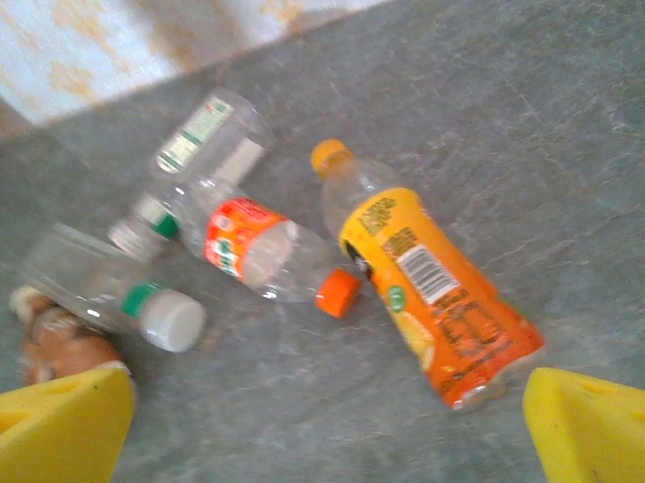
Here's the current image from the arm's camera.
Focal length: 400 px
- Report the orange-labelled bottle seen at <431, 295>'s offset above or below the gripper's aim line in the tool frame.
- The gripper should go 4.7 cm down.
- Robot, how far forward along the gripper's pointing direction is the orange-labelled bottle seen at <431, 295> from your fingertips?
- 10.7 cm from the fingertips.
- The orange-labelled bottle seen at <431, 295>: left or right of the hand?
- right
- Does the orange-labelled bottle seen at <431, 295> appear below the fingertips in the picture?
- No.
